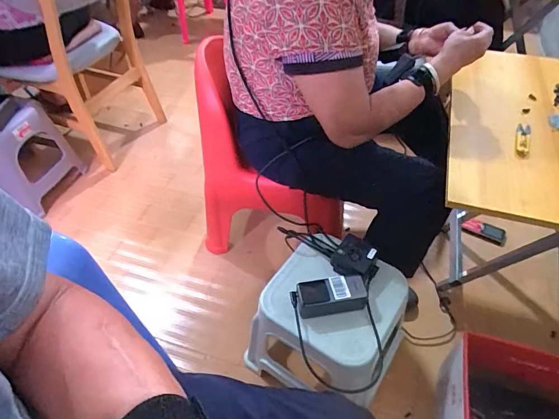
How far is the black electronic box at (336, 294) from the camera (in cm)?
75.2
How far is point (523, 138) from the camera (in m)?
0.76
